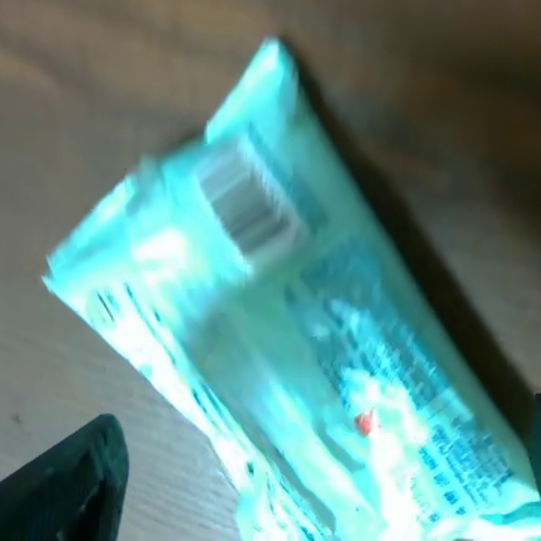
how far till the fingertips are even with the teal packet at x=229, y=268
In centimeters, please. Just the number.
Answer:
2.6
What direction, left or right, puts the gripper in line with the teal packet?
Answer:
left
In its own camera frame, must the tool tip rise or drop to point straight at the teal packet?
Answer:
up
